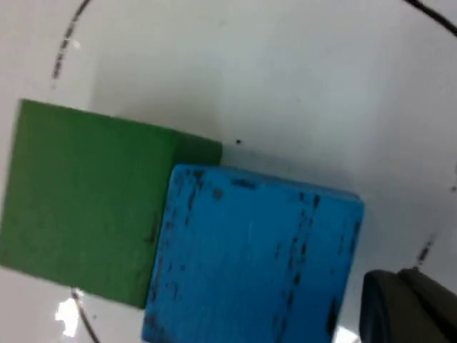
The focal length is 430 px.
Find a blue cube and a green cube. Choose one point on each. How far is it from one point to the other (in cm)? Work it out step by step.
Blue cube: at (255, 249), depth ≈ 11.0 cm
Green cube: at (84, 200), depth ≈ 12.3 cm
Offset in the image plane ≈ 4.9 cm
Depth offset = 12.3 - 11.0 = 1.3 cm
Straight-line distance = sqrt(offset in the image plane^2 + depth offset^2) = sqrt(4.9^2 + 1.3^2) = 5.1 cm
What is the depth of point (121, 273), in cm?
12.0
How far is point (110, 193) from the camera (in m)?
0.12
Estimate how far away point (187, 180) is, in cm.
11.5
